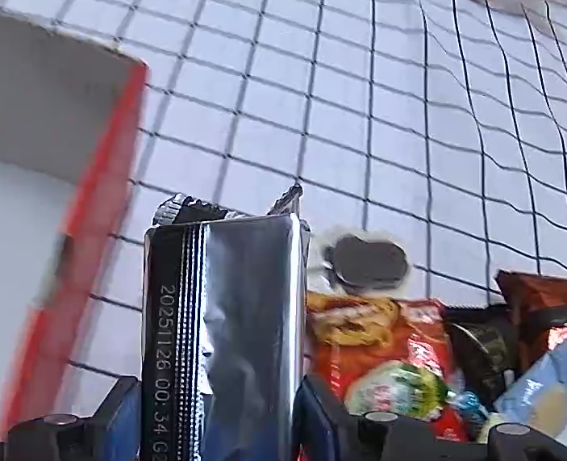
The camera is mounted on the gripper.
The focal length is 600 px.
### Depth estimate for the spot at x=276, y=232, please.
14.7 cm

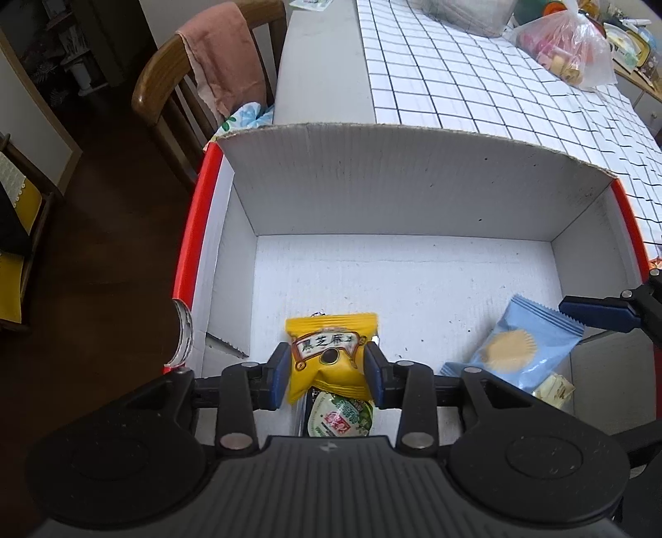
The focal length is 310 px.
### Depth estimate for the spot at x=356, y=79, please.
33.0 cm

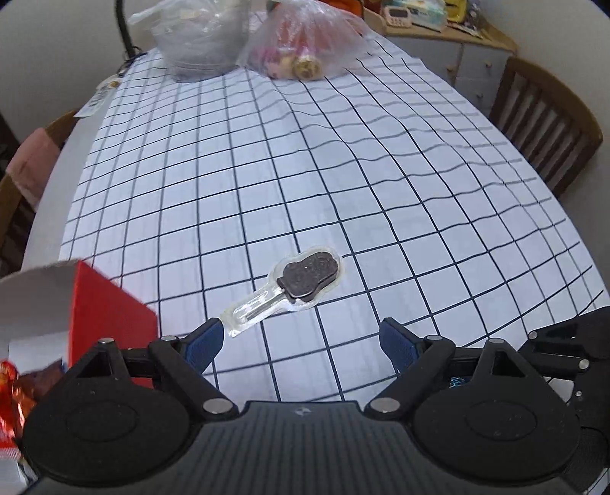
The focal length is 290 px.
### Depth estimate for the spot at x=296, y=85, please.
42.3 cm

